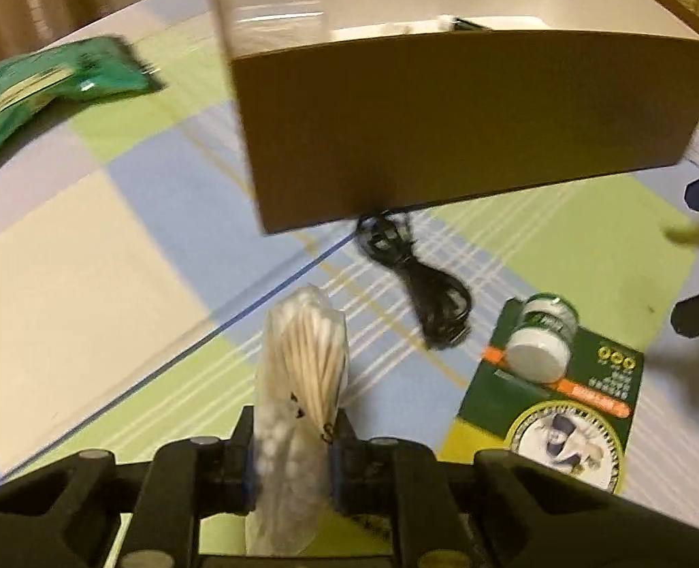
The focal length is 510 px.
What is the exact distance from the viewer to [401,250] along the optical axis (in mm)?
294

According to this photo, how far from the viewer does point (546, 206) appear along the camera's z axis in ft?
1.097

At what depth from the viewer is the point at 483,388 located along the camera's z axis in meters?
0.252

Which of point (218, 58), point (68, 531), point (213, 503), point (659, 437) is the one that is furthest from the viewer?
point (218, 58)

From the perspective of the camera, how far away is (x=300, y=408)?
13.2cm

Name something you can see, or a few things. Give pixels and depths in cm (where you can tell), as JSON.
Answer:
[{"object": "green card", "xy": [553, 406], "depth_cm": 24.5}, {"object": "black cable", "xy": [415, 283]}, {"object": "small green jar", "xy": [542, 330], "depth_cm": 24.0}]

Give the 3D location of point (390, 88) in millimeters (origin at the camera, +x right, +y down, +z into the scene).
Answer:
(22, -99, 246)

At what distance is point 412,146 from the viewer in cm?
28.3

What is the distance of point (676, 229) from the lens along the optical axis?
0.326 metres

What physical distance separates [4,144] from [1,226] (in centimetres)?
12.2

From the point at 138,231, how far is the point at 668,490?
35.8cm

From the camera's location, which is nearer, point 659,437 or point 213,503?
point 213,503

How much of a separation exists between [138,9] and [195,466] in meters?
0.643

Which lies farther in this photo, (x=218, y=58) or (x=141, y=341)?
(x=218, y=58)

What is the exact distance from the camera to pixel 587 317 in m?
0.282

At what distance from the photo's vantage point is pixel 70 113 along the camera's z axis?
0.407 m

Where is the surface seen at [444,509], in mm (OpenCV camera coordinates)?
(16, 36, 76)

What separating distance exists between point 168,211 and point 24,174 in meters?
0.156
